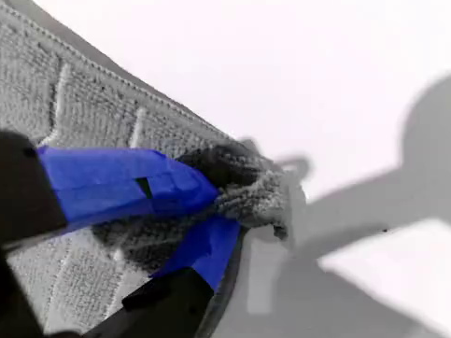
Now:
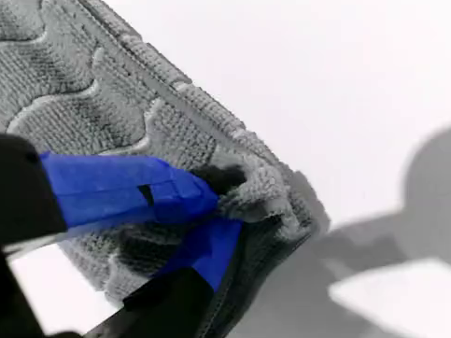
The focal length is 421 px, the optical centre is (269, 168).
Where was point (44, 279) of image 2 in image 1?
out of view
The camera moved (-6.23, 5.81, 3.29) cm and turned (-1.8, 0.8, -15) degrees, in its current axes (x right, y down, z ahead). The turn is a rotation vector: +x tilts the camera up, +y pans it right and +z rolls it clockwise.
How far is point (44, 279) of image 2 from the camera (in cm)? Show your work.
Match in image 1: out of view, so can't triangulate
Depth by eye ≈ 20.7 cm
